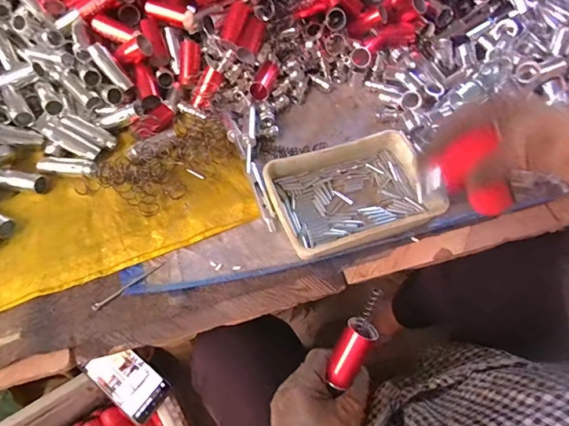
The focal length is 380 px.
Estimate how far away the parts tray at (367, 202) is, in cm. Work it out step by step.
Edges: (291, 244), (449, 199)
True span: about 20.9 cm
Apparent span = sqrt((449 - 291)^2 + (244 - 199)^2) = 164 px
Distance = focal length * true span / apparent span = 380 * 20.9 / 164 = 48.4 cm
